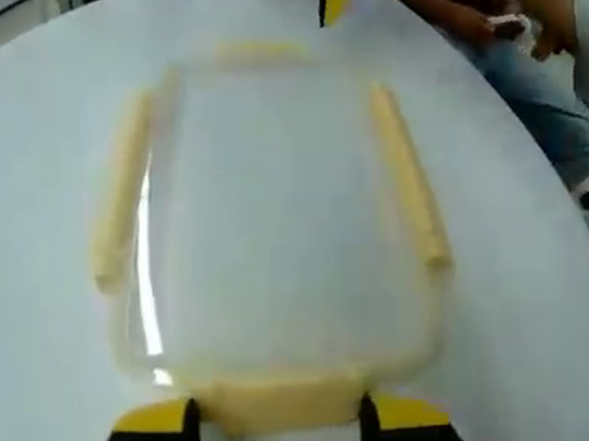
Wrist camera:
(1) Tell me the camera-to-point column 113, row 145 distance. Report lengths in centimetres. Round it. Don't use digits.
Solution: Eighteen centimetres
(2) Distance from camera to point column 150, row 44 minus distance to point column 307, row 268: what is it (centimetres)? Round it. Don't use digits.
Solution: Ten centimetres
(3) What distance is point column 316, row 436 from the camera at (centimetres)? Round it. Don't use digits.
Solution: Eleven centimetres
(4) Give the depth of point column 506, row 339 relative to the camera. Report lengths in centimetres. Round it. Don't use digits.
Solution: Thirteen centimetres
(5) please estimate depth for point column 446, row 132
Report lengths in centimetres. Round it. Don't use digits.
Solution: Nineteen centimetres
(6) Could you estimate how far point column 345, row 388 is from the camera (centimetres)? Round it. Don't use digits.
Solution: Twelve centimetres
